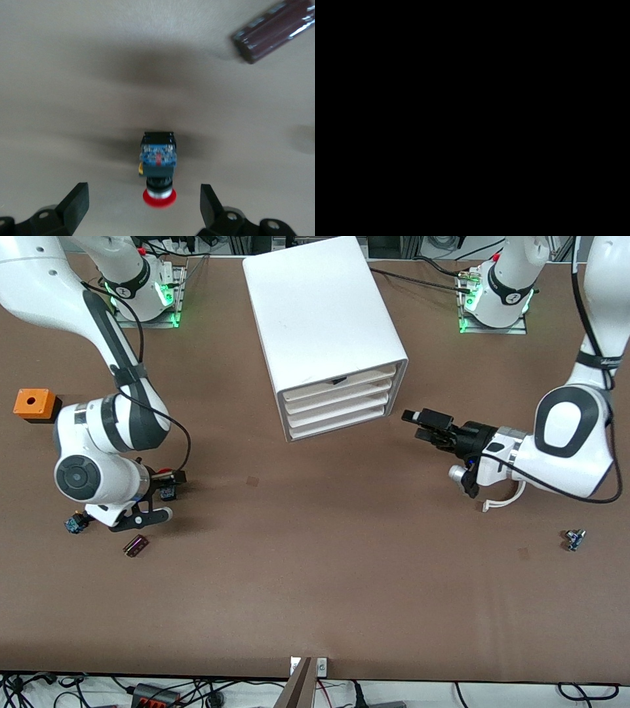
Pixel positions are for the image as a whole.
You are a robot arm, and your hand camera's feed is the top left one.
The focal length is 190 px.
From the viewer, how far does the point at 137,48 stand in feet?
0.579

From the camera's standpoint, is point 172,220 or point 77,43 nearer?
point 77,43

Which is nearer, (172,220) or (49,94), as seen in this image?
(49,94)

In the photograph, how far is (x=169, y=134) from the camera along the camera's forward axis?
20.3 cm

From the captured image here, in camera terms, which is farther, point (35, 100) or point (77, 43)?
point (35, 100)

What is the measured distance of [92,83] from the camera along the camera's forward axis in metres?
0.191

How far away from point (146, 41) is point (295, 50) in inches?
5.37

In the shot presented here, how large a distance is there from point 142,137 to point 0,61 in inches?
6.29

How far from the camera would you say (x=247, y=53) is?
154 millimetres

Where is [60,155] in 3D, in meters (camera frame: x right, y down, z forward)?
(-0.118, 0.044, 0.227)

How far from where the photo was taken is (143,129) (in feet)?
0.686

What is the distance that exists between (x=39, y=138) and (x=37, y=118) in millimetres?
25

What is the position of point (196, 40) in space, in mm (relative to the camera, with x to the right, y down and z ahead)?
(34, -71, 171)

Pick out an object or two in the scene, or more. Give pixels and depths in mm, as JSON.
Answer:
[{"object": "dark maroon ribbed pack", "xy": [275, 30], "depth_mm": 145}]

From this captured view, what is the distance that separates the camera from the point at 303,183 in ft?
0.744

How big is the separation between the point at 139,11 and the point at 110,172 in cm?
18.0

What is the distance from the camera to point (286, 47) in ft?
0.557

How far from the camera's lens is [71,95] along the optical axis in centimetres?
19.7
